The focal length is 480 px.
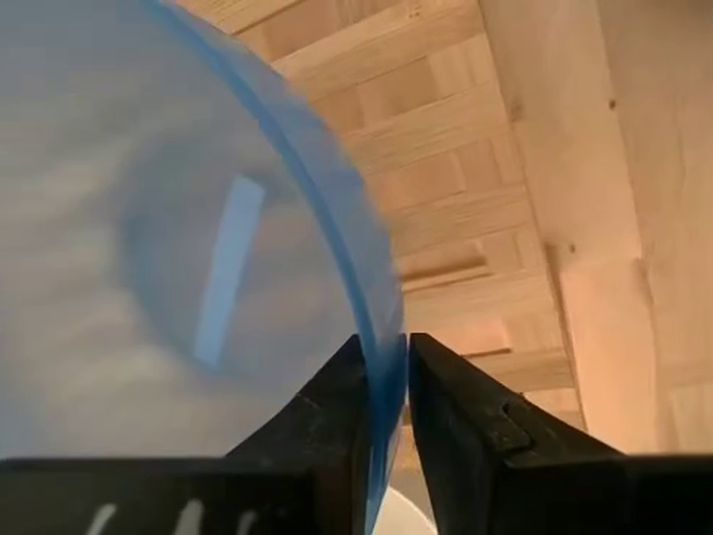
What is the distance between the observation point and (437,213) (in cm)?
14.2

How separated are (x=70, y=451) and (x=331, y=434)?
13.3cm

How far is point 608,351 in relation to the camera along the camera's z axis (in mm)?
308

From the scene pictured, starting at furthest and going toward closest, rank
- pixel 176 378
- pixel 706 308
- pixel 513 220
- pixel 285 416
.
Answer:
1. pixel 706 308
2. pixel 176 378
3. pixel 513 220
4. pixel 285 416

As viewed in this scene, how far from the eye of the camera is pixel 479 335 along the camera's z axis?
15.2 centimetres

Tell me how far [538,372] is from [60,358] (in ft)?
0.50

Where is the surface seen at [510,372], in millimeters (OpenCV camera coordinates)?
(49, 34, 154)

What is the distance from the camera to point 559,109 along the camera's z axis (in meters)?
0.27

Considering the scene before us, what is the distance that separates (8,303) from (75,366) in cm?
2.8

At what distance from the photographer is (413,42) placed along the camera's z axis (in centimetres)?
12.8

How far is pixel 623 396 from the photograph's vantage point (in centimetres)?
31.5

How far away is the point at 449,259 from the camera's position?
0.15m

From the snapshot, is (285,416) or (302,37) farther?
(302,37)

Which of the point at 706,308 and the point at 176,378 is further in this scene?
the point at 706,308

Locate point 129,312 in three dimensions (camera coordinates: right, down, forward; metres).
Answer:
(-0.074, 0.015, 0.156)

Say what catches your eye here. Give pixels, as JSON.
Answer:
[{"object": "light blue bowl", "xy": [103, 240]}]

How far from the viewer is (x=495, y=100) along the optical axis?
127 millimetres
